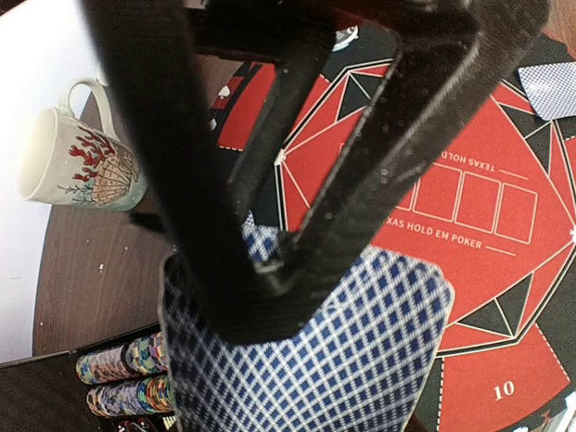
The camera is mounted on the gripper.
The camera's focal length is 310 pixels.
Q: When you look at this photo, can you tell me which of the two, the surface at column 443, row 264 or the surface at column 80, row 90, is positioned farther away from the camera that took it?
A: It's the surface at column 80, row 90.
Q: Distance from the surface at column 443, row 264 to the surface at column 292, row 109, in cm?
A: They're about 19.6 centimetres apart.
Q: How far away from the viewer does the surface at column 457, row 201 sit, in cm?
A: 23.3 centimetres from the camera.
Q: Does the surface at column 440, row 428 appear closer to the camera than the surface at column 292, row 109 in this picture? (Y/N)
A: N
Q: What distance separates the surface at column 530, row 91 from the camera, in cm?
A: I'd estimate 21.7 centimetres.
